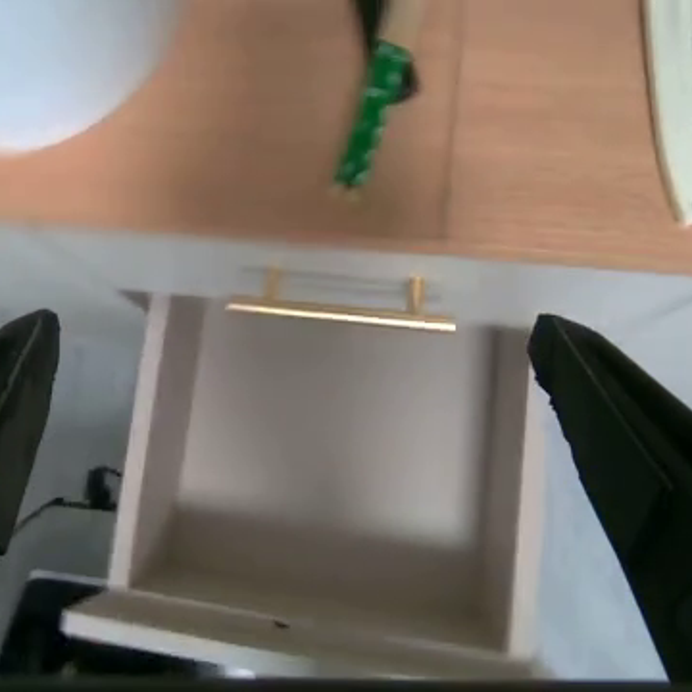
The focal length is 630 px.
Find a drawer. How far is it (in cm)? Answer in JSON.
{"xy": [329, 502], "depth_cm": 67.0}
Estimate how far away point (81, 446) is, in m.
1.093
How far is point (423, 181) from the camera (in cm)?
29.7
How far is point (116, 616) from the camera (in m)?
0.511
